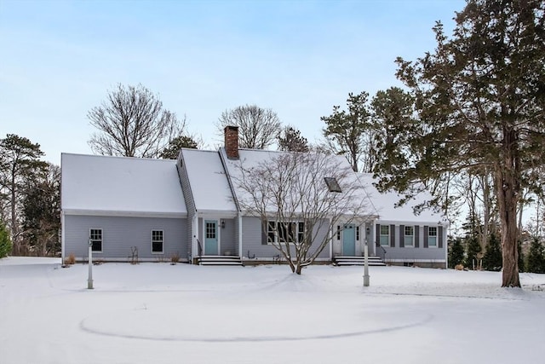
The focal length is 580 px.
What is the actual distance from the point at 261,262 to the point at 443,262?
34.4 ft

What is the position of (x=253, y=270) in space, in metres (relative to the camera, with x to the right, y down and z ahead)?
(-0.80, 3.69, 24.30)

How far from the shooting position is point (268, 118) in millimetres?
43812

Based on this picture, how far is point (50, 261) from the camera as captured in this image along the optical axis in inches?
1219

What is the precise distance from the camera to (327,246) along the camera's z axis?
1104 inches

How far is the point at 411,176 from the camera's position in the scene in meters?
18.4

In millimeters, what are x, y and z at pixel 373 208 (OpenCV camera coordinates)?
(5068, 1326, 29312)

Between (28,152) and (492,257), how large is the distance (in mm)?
31243

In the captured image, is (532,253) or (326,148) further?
(326,148)

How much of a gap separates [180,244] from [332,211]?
290 inches

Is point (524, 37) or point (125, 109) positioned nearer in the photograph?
point (524, 37)

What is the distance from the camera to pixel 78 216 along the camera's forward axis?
2600 cm

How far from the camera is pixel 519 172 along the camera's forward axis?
59.4ft

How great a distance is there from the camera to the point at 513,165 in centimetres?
1848

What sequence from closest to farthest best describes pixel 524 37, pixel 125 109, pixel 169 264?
pixel 524 37
pixel 169 264
pixel 125 109

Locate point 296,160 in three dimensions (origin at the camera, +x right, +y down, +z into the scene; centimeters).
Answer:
(105, -92, 2530)

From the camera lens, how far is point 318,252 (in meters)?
22.6

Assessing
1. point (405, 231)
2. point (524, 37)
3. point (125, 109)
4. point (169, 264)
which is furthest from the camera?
point (125, 109)

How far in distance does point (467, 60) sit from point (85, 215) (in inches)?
685

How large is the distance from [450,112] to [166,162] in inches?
695

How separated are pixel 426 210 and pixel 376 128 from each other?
778cm

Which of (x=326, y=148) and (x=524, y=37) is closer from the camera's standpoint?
(x=524, y=37)

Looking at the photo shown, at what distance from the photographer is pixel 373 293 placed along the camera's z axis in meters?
17.4
